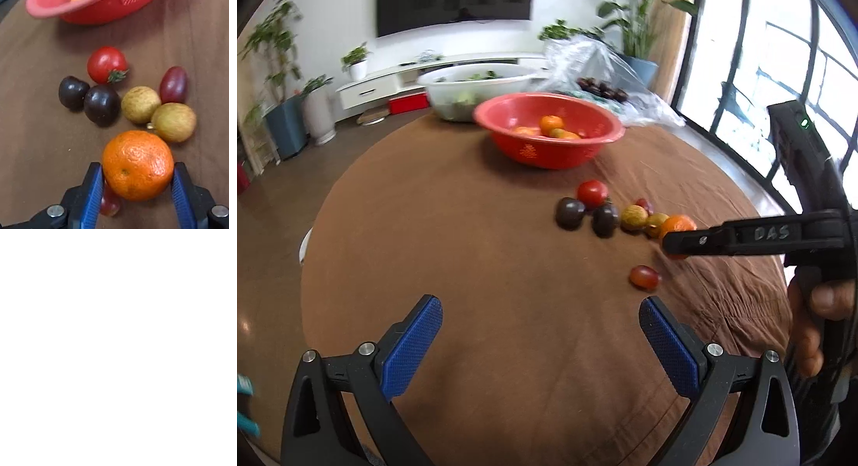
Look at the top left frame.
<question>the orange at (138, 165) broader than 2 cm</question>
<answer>Yep</answer>
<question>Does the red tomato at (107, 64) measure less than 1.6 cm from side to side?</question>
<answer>Nope</answer>
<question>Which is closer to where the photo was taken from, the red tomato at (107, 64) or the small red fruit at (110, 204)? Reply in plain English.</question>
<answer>Pretty sure it's the small red fruit.</answer>
